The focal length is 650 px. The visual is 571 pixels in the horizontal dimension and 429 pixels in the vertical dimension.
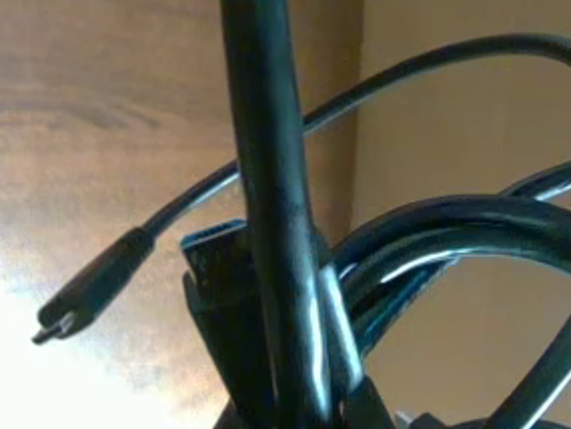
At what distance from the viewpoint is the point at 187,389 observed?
0.574 meters

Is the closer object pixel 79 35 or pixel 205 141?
pixel 79 35

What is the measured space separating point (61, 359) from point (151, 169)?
14.9 cm

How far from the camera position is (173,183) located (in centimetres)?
52.1

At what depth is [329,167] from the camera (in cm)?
76.1

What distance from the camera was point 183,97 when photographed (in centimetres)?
52.0

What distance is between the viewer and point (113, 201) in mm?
467

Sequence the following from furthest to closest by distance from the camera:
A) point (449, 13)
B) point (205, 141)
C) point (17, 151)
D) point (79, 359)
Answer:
1. point (449, 13)
2. point (205, 141)
3. point (79, 359)
4. point (17, 151)

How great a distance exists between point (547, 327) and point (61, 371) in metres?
0.529

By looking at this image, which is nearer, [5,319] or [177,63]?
[5,319]

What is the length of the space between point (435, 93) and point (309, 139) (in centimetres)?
17.4

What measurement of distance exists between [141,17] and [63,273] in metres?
0.187

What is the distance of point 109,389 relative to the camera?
490 millimetres

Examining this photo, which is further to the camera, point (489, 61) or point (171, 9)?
point (489, 61)

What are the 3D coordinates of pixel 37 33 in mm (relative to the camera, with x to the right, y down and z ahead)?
(-149, -110, 394)

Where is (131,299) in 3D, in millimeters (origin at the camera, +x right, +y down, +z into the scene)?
(-115, 63, 498)

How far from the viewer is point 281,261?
7.1 centimetres

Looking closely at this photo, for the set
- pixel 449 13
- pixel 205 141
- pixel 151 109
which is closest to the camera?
pixel 151 109

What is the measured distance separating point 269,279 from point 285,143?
0.049 feet

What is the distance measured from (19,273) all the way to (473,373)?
22.00 inches

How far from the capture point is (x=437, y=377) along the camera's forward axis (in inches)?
31.61

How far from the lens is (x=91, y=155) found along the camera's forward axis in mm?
445

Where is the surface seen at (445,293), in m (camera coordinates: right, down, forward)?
(0.195, 0.095, 0.786)
